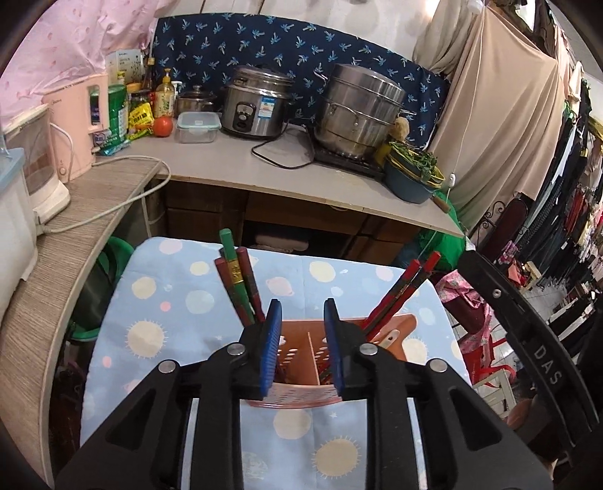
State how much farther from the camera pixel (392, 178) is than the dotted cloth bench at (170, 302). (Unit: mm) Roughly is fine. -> Something like 441 mm.
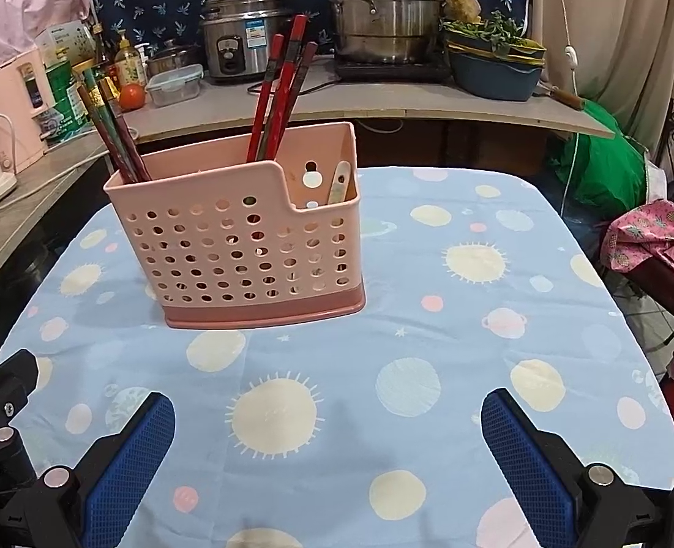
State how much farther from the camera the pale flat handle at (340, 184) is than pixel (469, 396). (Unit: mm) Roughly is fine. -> Something like 46 mm.
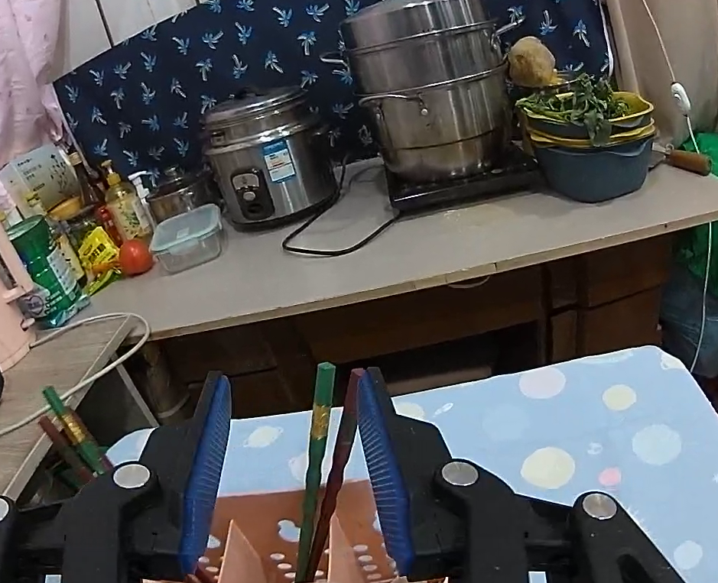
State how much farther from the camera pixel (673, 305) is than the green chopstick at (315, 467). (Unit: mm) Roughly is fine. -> Something like 625 mm.
